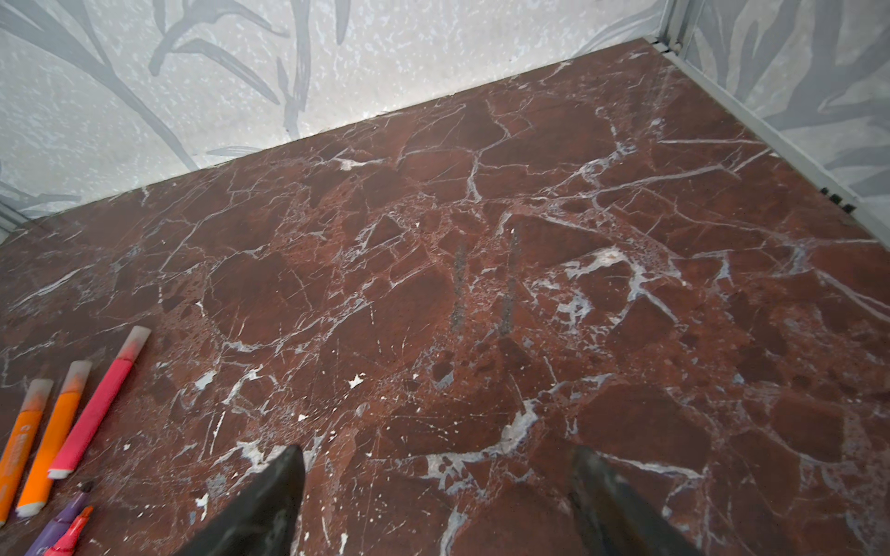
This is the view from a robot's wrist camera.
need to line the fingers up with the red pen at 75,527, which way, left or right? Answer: left
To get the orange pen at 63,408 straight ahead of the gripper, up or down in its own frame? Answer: down
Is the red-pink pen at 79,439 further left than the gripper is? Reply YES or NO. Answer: YES
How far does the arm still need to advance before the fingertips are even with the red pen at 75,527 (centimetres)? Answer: 7.6 centimetres
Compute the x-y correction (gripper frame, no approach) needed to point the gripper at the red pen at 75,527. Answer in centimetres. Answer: left: 27.5 centimetres / down: 18.1 centimetres
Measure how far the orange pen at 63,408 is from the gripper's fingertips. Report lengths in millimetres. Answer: 417 millimetres
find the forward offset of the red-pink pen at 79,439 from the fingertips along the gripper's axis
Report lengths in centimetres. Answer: 13.2 centimetres
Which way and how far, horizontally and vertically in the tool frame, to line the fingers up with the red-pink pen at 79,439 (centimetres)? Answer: left: 31.6 centimetres / down: 15.8 centimetres
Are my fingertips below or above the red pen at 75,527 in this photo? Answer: above
